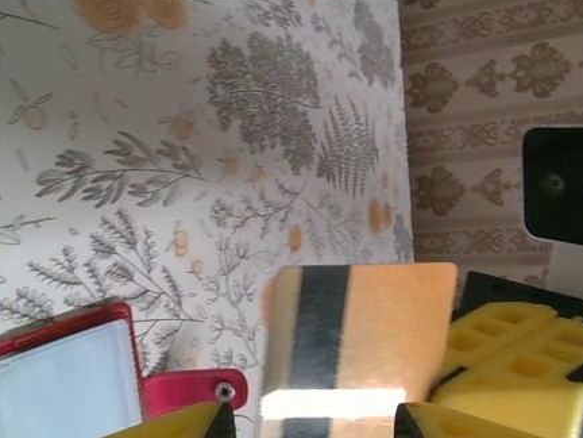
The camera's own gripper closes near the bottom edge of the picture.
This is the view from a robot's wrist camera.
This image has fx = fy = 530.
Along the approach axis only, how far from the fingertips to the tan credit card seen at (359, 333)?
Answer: 0.8 inches.
